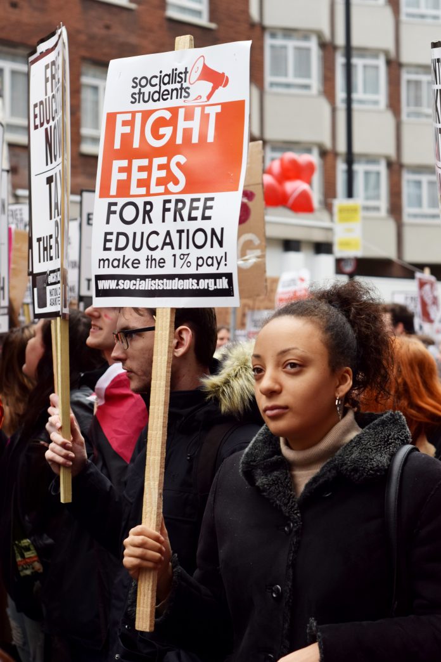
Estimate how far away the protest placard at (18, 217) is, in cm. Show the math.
Endpoints: (18, 203), (18, 229)
Physical size ≈ 22.4 cm
Size in pixels = 229 − 203 = 26 px
Focal length ≈ 920 px
Distance from the camera = focal length × physical size / size in pixels = 920 × 22.4 / 26 = 792.6 cm
